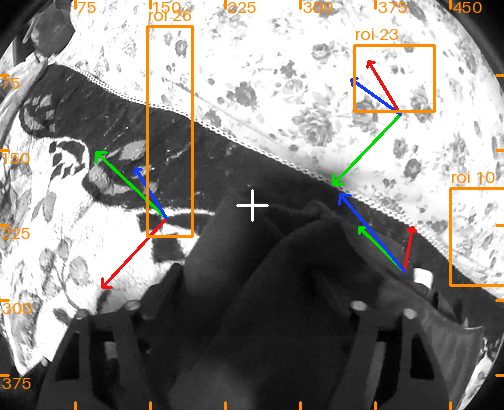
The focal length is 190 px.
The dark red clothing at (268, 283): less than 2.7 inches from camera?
no

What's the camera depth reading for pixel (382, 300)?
about 3.9 inches

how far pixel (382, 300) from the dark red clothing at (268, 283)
about 3.5 inches

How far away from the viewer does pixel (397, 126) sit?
about 4.4 inches

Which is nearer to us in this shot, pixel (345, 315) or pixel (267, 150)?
pixel (345, 315)

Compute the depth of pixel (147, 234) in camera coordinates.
about 5.2 inches

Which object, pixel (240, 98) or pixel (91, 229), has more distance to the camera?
pixel (240, 98)

